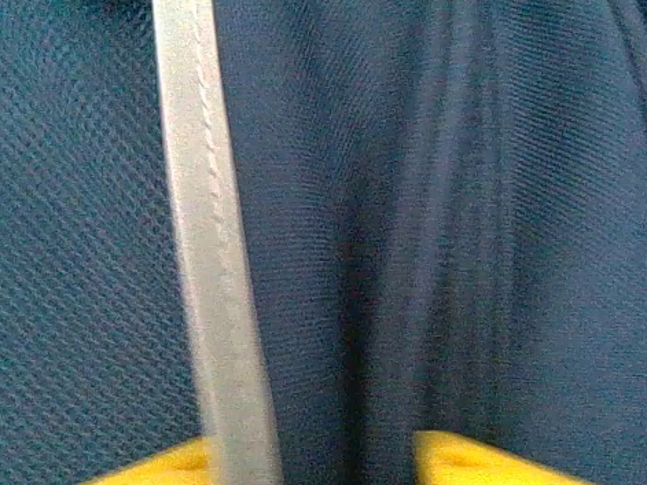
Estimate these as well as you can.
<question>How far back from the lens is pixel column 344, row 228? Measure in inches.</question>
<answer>around 3.9 inches</answer>
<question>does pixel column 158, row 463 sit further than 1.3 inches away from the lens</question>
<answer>yes</answer>
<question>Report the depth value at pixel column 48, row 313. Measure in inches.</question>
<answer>around 3.7 inches</answer>
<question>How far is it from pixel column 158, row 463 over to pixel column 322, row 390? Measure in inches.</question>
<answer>around 1.1 inches</answer>
